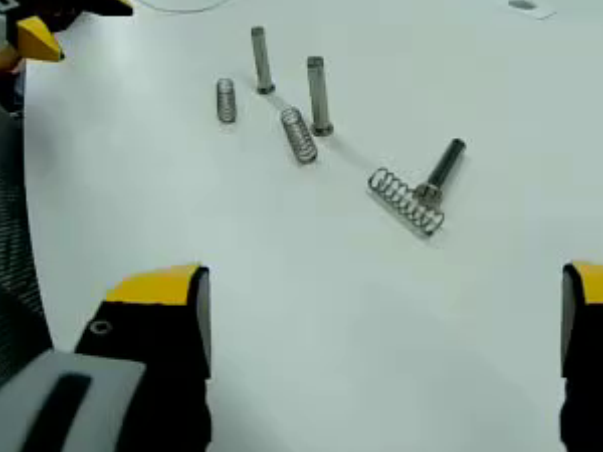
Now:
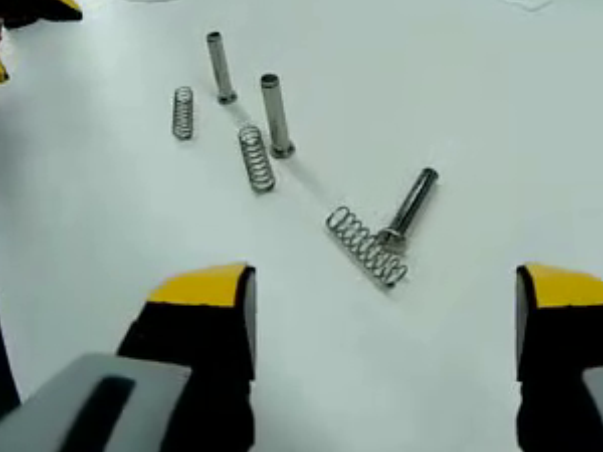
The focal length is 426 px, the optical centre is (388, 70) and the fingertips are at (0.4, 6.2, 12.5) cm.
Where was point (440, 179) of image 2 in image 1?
[467, 151]
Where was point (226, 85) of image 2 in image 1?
[266, 76]
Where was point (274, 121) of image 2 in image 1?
[316, 102]
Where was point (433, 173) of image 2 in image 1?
[461, 144]
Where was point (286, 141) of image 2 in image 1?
[326, 121]
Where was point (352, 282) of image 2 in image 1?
[392, 232]
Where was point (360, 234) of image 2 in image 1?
[399, 190]
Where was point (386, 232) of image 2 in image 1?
[425, 186]
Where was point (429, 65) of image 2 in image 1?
[450, 62]
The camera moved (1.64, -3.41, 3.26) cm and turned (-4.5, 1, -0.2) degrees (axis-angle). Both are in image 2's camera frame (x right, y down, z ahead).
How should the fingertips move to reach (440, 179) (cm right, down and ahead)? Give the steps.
Same point in image 1: (467, 151)
Lens distortion: small
Corrected for the turn = (467, 151) rotated by (4.5, -1, 0.2) degrees = (458, 117)
Parallax in y = 117 − 179 = -62 px
Pixels from centre = 117 − 70 = 47 px
Depth = (focal length × move down − pixels from centre × move ahead) / parallax = (426 × (-3.41) − 47 × 3.26) / (-62) = (-1452.66 − 153.22) / (-62) = -1605.88 / (-62) = 25.9 cm
Right of the camera ≈ 3.3 cm
Down from the camera ≈ 6.8 cm
Offset = (right, down, depth) − fingertips = (3.3, 6.8, 25.9) − (0.4, 6.2, 12.5) = (2.9, 0.6, 13.4) cm
Would the fingertips close on that exact spot? no
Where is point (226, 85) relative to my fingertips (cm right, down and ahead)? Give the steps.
Same point in image 1: (266, 76)
Lens distortion: small
Corrected for the turn = (266, 76) rotated by (4.5, -1, 0.2) degrees = (258, 42)
Parallax in y = 42 − 85 = -43 px
Pixels from centre = 42 − 70 = -28 px
Depth = (focal length × move down − pixels from centre × move ahead) / parallax = (426 × (-3.41) − (-28) × 3.26) / (-43) = (-1452.66 − (-91.28)) / (-43) = -1361.38 / (-43) = 31.7 cm
Right of the camera ≈ -12.7 cm
Down from the camera ≈ 1.2 cm
Offset = (right, down, depth) − fingertips = (-12.7, 1.2, 31.7) − (0.4, 6.2, 12.5) = (-13.1, -5.0, 19.2) cm
Would the fingertips close on that exact spot? no
